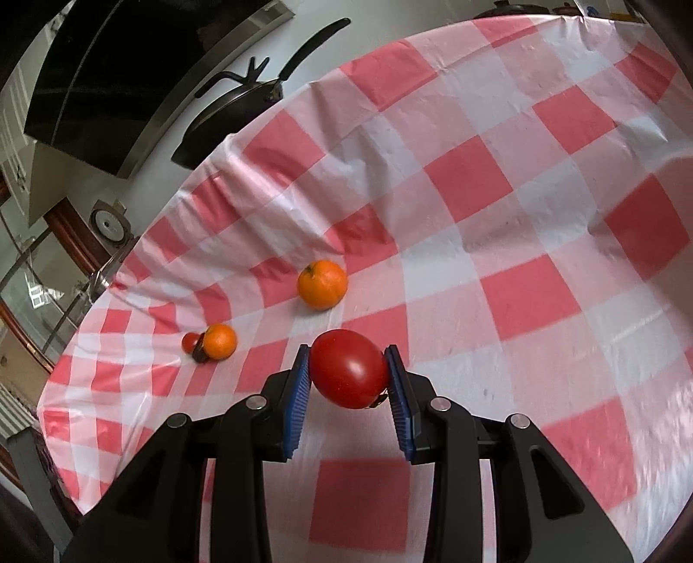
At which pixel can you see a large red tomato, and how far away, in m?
[349, 368], 0.102 m

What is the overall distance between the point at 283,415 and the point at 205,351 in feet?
0.799

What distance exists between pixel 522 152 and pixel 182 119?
39.71 inches

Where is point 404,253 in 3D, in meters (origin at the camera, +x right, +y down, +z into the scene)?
(0.050, -0.030, 0.230)

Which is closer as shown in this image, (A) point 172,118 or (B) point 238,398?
(B) point 238,398

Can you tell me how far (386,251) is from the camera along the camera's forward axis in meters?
0.241

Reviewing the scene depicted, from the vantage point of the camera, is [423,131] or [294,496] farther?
[423,131]

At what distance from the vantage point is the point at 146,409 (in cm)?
29.4

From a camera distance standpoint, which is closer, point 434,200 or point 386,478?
point 386,478

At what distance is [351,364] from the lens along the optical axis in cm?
10.2

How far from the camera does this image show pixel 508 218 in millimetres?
169

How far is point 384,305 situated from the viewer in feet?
0.673

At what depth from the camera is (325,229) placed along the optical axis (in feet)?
0.805

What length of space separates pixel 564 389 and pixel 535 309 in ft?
0.177

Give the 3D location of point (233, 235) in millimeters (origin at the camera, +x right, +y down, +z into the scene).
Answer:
(-120, -54, 258)

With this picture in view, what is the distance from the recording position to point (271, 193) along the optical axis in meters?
0.216

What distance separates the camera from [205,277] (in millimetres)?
311
